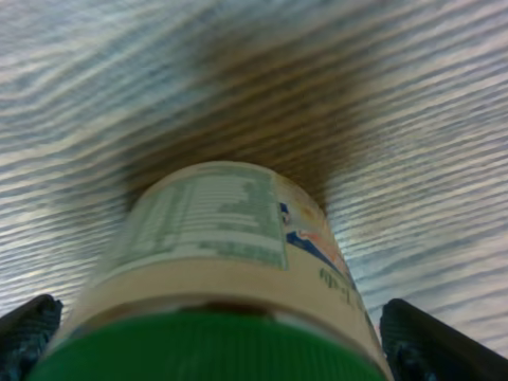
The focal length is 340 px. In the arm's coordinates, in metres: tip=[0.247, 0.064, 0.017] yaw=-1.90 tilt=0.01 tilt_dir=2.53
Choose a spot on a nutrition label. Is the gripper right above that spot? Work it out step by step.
Nutrition label: at (207, 216)
Going straight down, the gripper lands at: (229, 257)
Gap right in the image: about -0.005 m
Gap up in the image: about 0.035 m
Image right, in the arm's axes = (cos(yaw), sin(yaw)) = (cos(-1.90), sin(-1.90)) = (-0.323, -0.946)
Image up, in the arm's axes = (-sin(yaw), cos(yaw)) = (0.946, -0.323)
Move = gap right * image right + gap up * image up = -0.005 * (-0.323, -0.946) + 0.035 * (0.946, -0.323) = (0.035, -0.007) m
New position = tip + move = (0.247, 0.064) + (0.035, -0.007) = (0.282, 0.057) m
Distance to move = sqrt(0.035^2 + (-0.007)^2) = 0.036 m
Lined up (within 0.02 m)? 0.036 >= 0.02, so no
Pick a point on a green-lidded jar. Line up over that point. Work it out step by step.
Green-lidded jar: at (219, 300)
Going straight down, the gripper lands at: (229, 257)
Gap right in the image: about -0.001 m
Gap up in the image: about 0.034 m (measured parallel to the ground, though from here the point appears below the landing spot)
Image right, in the arm's axes = (cos(yaw), sin(yaw)) = (cos(-1.90), sin(-1.90)) = (-0.323, -0.946)
Image up, in the arm's axes = (-sin(yaw), cos(yaw)) = (0.946, -0.323)
Move = gap right * image right + gap up * image up = -0.001 * (-0.323, -0.946) + 0.034 * (0.946, -0.323) = (0.032, -0.010) m
New position = tip + move = (0.247, 0.064) + (0.032, -0.010) = (0.279, 0.054) m
Distance to move = sqrt(0.032^2 + (-0.010)^2) = 0.034 m
Lined up to begin with (within 0.02 m)? 0.034 >= 0.02, so no
